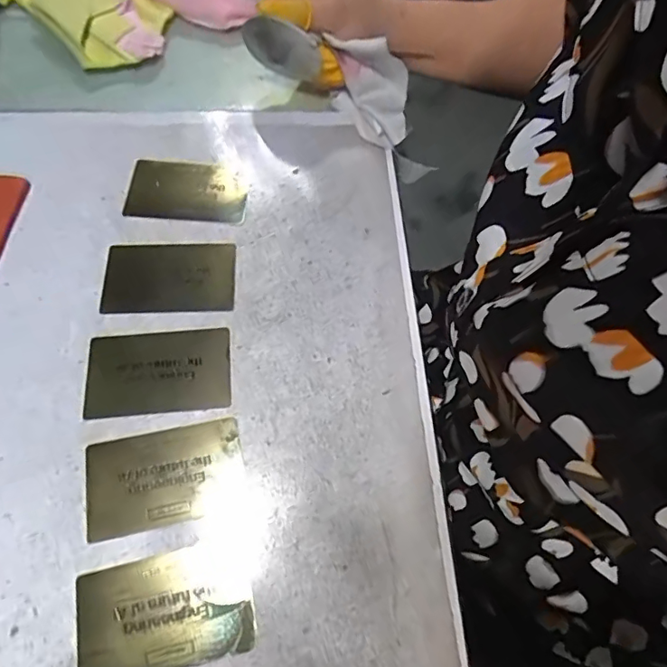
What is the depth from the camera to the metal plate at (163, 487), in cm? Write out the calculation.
Edges: (85, 495), (242, 463)
True size parallel to the image plane ≈ 8.8 cm
Size in pixels = sqrt((242 - 85)^2 + (495 - 463)^2) = 160 px
Focal length ≈ 520 px
Depth = focal length * true size / size in pixels = 520 * 8.8 / 160 = 28.6 cm
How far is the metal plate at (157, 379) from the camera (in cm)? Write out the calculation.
Edges: (86, 379), (230, 367)
True size parallel to the image plane ≈ 8.8 cm
Size in pixels = sqrt((230 - 86)^2 + (379 - 367)^2) = 144 px
Depth = focal length * true size / size in pixels = 520 * 8.8 / 144 = 31.8 cm
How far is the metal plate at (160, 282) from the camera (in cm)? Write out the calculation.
Edges: (104, 280), (234, 276)
True size parallel to the image plane ≈ 8.6 cm
Size in pixels = sqrt((234 - 104)^2 + (280 - 276)^2) = 130 px
Depth = focal length * true size / size in pixels = 520 * 8.6 / 130 = 34.4 cm
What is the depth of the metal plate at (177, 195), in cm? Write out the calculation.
Edges: (129, 187), (247, 195)
True size parallel to the image plane ≈ 8.5 cm
Size in pixels = sqrt((247 - 129)^2 + (195 - 187)^2) = 118 px
Depth = focal length * true size / size in pixels = 520 * 8.5 / 118 = 37.5 cm
